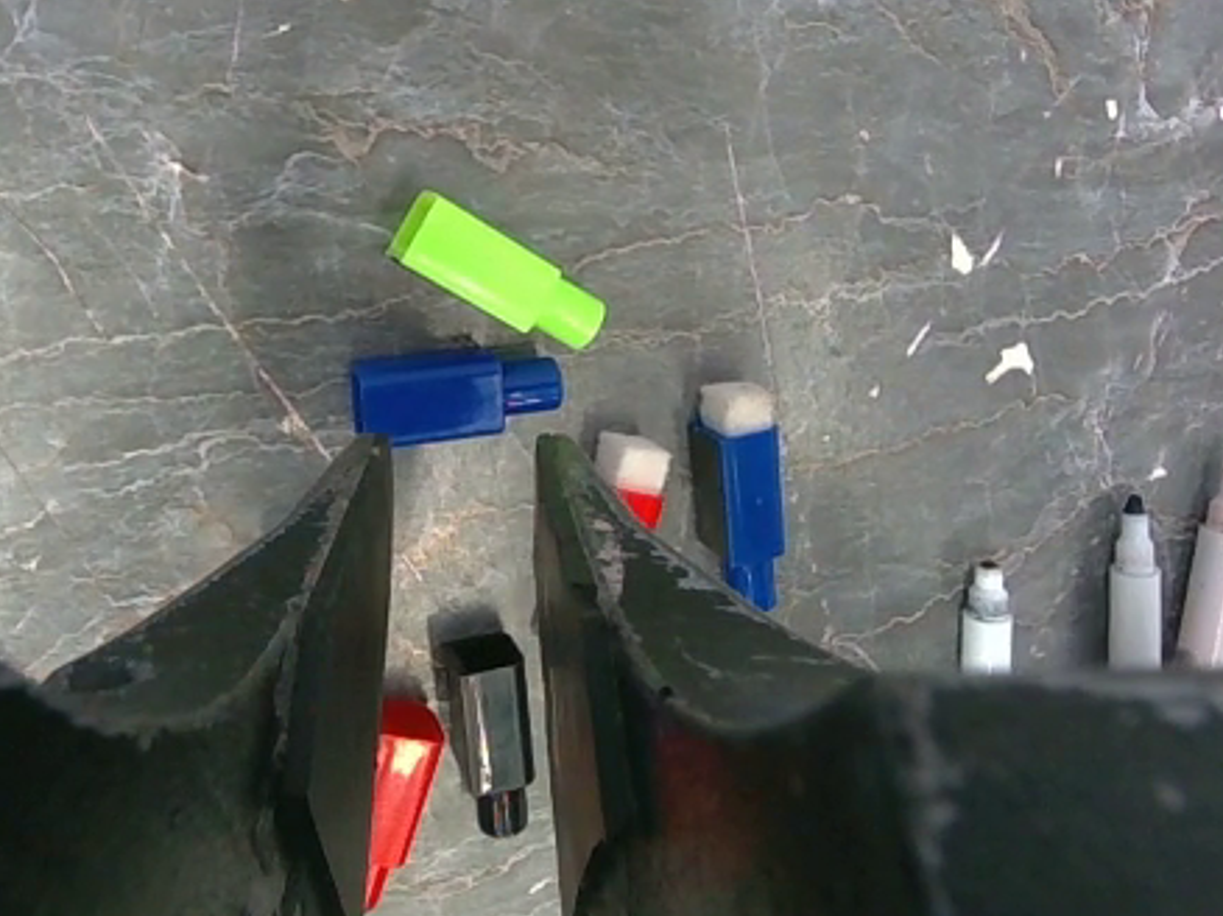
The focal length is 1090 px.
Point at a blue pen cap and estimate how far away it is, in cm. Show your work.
Pixel: (450, 392)
Opposite edges: (352, 406), (560, 384)
Apparent size = √((560 − 352)² + (406 − 384)²) = 209 px
Real size ≈ 3.4 cm
Depth = focal length × real size ÷ apparent size = 1090 × 3.4 ÷ 209 = 17.7 cm
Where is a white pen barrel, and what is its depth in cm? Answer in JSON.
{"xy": [1221, 557], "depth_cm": 22.4}
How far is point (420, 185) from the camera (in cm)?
17.6
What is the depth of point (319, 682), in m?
0.08
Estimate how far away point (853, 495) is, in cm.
20.6
